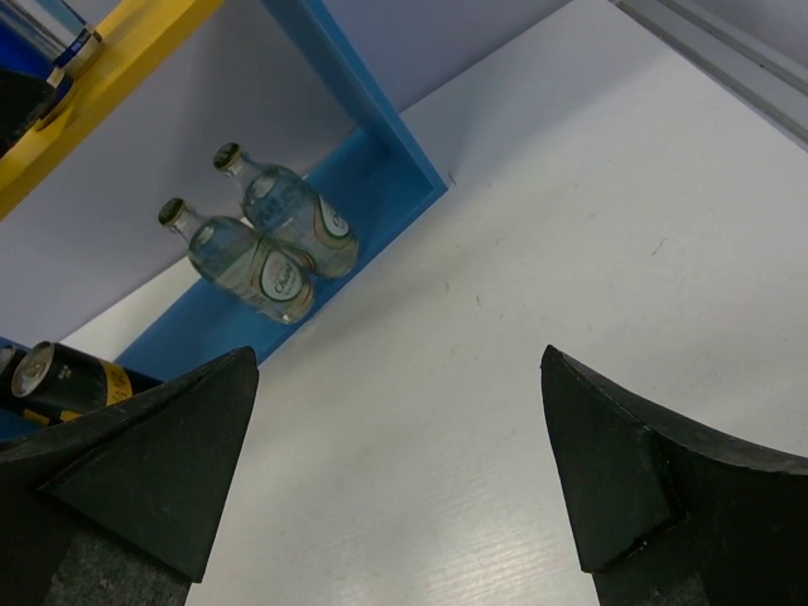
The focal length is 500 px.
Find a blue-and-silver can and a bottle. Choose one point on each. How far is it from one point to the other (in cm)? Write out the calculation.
Blue-and-silver can: pixel (48, 24), depth ≈ 37.1 cm
Bottle: pixel (284, 208), depth ≈ 44.2 cm
Difference in the image plane ≈ 20.5 cm
Depth difference = 44.2 - 37.1 = 7.1 cm
Total distance = √(difference in the image plane² + depth difference²) = √(20.5² + 7.1²) = 21.7 cm
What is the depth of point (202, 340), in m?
0.594
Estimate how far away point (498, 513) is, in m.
0.345
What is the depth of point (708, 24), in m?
0.490
